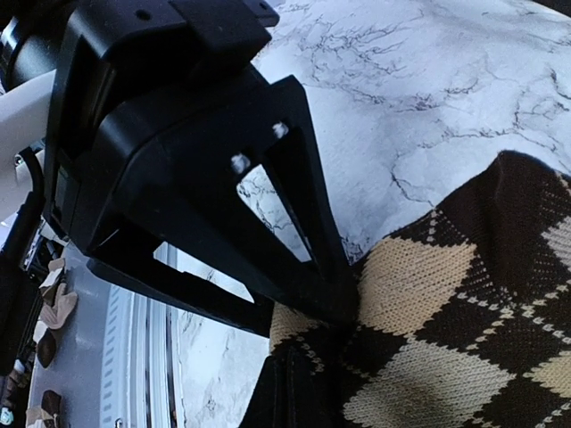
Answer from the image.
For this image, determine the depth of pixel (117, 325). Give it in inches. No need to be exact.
9 in
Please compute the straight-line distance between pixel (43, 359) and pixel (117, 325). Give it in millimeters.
255 mm
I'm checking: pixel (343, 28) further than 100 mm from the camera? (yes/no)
Yes
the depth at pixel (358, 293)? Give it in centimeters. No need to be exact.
10 cm
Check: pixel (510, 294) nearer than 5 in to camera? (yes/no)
Yes
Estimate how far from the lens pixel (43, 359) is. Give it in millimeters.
329 mm
